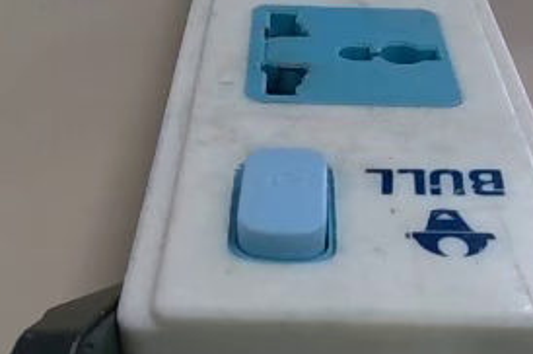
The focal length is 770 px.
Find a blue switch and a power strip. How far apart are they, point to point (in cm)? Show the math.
Blue switch: pixel (283, 224), depth ≈ 8.9 cm
Power strip: pixel (364, 269), depth ≈ 8.9 cm
Gap in the image plane ≈ 1.1 cm
Depth gap = 8.9 - 8.9 = 0.0 cm
Distance = sqrt(gap in the image plane^2 + depth gap^2) = sqrt(1.1^2 + 0.0^2) = 1.1 cm
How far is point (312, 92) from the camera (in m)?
0.12
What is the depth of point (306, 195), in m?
0.09
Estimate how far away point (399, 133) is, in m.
0.11
